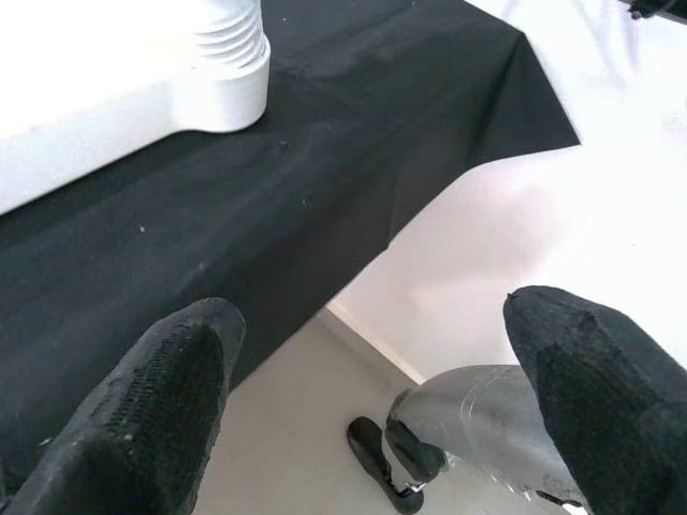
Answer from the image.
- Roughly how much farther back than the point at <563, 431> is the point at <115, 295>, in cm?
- Measured from the camera, the point at <115, 295> sits behind the point at <563, 431> by 11cm.
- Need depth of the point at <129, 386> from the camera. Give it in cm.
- The point at <129, 386> sits 7cm from the camera.
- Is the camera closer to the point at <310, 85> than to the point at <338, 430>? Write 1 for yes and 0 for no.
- 1
